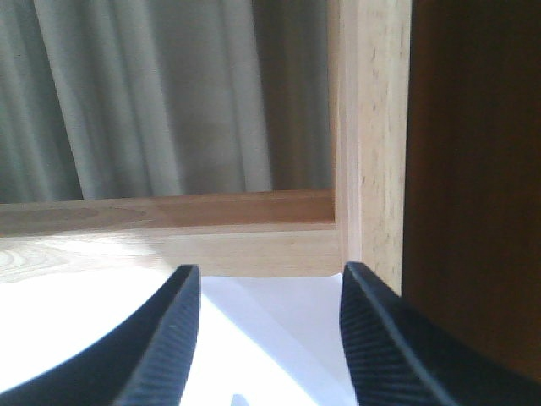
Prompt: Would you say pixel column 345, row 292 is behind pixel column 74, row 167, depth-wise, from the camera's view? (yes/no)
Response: No.

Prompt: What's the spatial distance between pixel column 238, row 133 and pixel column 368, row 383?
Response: 533 millimetres.

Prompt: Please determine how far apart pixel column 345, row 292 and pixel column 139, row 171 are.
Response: 577 millimetres.

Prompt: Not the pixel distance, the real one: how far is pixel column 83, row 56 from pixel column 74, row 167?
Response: 173 millimetres.

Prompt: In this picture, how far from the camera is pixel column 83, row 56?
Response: 566 millimetres.

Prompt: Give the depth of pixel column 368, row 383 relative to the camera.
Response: 88 millimetres.

